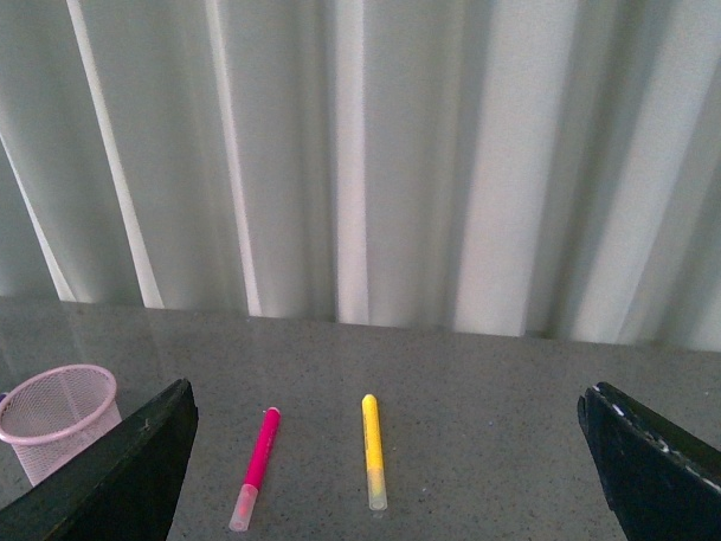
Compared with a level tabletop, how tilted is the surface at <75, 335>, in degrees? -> 0°.
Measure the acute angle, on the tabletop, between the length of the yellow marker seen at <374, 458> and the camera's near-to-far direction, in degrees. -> 3°.
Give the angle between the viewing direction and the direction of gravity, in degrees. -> 64°.
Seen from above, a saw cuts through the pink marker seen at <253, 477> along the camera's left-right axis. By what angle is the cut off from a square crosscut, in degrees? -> 4°.
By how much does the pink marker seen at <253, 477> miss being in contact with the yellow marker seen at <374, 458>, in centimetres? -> 8.6 cm.
